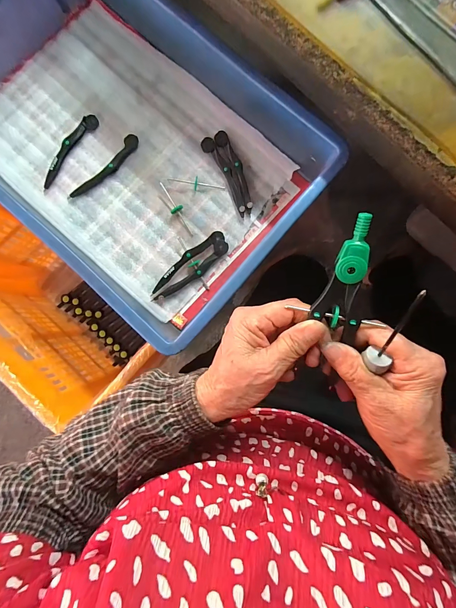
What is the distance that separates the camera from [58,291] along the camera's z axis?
0.631 metres

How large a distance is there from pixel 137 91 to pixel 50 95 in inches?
4.55

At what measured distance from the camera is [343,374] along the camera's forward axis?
218 millimetres

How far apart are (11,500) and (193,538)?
16.1 cm

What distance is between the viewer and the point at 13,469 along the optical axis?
255 mm

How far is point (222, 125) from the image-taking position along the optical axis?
378mm

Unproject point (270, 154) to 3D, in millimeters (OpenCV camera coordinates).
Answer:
(55, -193, 373)

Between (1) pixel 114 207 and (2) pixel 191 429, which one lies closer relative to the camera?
(2) pixel 191 429

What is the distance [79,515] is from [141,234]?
294mm

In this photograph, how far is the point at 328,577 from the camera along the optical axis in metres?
0.166

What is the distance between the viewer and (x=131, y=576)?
0.151 m

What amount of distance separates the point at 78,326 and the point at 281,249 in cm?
44.8

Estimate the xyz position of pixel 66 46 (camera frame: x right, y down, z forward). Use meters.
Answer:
(-0.219, -0.351, 0.393)

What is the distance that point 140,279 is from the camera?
0.370 meters

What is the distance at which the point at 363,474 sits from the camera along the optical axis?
11.77 inches

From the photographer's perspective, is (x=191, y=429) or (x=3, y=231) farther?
(x=3, y=231)

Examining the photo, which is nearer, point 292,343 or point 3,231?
point 292,343

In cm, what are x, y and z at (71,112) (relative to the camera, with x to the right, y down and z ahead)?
(-20.9, -25.6, 38.7)

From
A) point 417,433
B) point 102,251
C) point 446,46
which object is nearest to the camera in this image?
point 417,433

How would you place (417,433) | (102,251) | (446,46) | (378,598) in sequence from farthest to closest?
(102,251) > (446,46) > (417,433) > (378,598)

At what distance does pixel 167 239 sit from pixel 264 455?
269 millimetres

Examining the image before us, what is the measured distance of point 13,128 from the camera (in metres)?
0.383

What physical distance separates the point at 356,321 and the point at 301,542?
148 millimetres
